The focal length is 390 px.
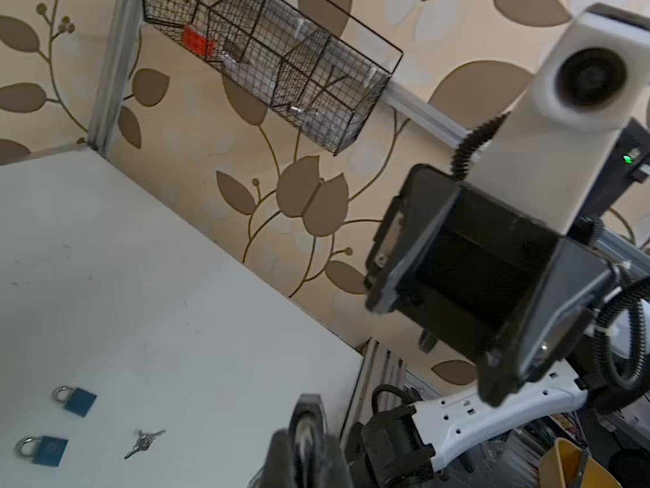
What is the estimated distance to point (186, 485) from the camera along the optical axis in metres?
0.435

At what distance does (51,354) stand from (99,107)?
1.755 feet

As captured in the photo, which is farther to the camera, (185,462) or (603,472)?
(603,472)

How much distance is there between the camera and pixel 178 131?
0.793 meters

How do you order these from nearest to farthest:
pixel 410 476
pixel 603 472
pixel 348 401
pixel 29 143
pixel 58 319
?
pixel 410 476 → pixel 58 319 → pixel 348 401 → pixel 29 143 → pixel 603 472

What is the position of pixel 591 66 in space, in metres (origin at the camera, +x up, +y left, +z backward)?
(0.061, -0.098, -0.146)

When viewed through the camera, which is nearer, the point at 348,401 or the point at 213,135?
the point at 348,401

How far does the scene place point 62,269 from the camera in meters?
0.546

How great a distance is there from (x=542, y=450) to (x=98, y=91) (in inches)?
45.81

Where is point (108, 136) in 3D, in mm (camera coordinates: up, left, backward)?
(224, 483, -829)

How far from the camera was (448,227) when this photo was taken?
0.188 meters

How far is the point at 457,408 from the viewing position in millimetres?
470

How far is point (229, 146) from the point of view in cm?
77.1

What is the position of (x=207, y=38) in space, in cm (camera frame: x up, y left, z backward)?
(29.5, 18.2, -57.7)

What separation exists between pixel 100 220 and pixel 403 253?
66.1 centimetres

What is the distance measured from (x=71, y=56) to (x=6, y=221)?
0.312m

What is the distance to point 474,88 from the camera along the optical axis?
1.994ft

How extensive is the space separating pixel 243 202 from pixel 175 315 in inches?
11.36

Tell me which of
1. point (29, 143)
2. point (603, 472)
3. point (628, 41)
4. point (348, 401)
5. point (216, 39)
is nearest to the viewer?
point (628, 41)

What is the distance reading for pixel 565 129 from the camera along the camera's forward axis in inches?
6.43

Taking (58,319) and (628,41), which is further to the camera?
(58,319)

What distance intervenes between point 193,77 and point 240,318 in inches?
17.73

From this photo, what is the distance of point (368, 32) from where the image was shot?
612mm
